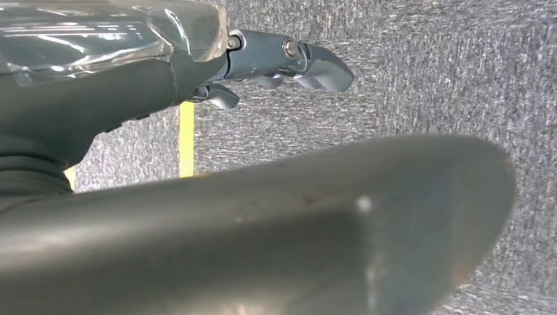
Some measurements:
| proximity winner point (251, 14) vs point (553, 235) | point (553, 235) |
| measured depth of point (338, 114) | 583mm |
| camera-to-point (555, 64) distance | 462mm |
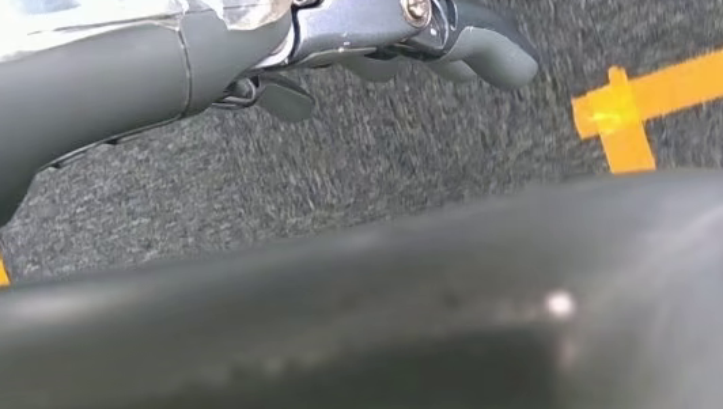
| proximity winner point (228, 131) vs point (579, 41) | point (579, 41) |
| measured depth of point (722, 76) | 495mm |
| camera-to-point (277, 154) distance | 678mm |
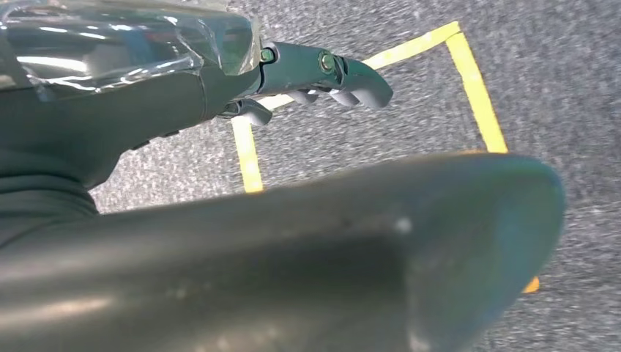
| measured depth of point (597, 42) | 501mm |
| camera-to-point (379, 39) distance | 589mm |
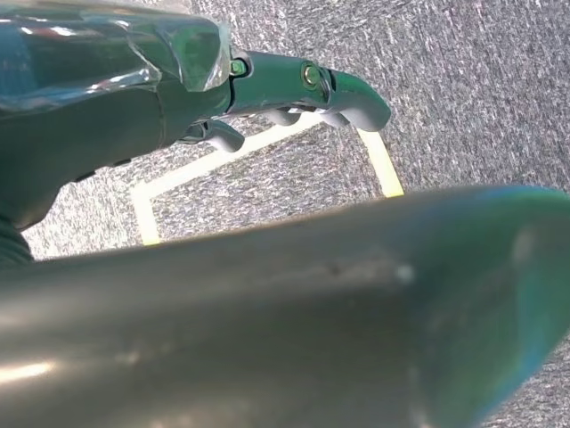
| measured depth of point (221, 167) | 684mm |
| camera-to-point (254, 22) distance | 651mm |
